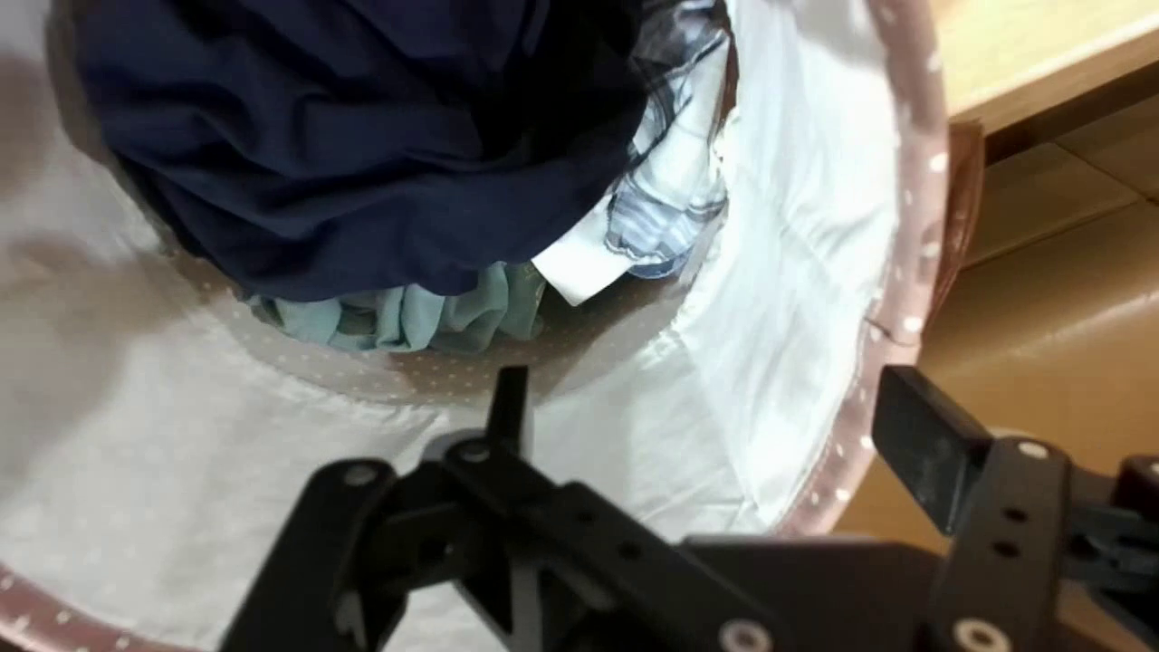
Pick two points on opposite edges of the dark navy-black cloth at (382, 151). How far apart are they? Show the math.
True size ~ 24.6 cm
Endpoints: (111, 151), (626, 151)
Apparent size = 626 - 111 = 515 px
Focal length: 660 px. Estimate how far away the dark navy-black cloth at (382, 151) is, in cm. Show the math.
Depth = focal length * true size / apparent size = 660 * 24.6 / 515 = 31.5 cm
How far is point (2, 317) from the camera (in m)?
0.270
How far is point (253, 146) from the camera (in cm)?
30.0
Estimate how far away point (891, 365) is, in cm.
15.7
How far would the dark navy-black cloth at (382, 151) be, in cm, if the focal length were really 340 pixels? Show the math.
Depth = focal length * true size / apparent size = 340 * 24.6 / 515 = 16.2 cm
